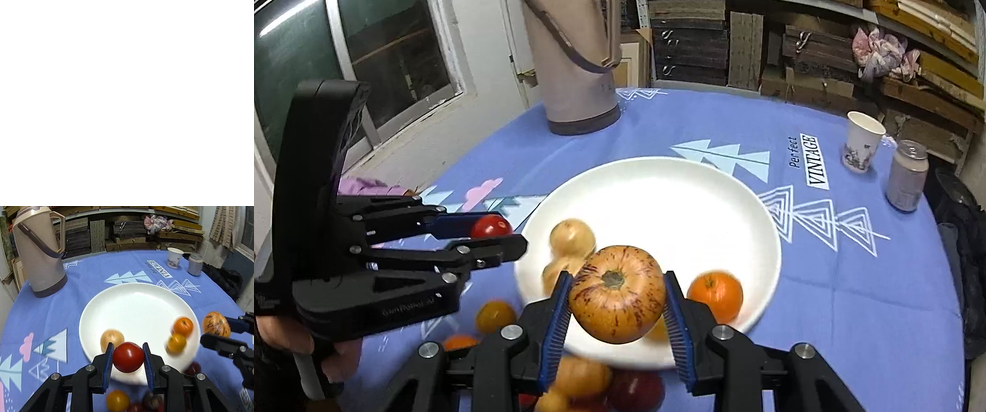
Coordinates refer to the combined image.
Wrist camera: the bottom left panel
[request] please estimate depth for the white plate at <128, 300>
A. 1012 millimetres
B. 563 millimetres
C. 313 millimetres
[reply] C
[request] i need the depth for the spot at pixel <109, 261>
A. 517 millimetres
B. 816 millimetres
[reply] A
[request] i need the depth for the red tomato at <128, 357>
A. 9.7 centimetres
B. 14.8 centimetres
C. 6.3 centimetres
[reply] A
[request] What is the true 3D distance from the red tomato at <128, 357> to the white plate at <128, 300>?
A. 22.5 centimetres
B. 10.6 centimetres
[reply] A
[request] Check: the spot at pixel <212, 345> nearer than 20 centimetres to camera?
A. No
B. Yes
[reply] B
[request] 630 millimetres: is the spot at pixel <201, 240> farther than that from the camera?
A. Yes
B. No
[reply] A
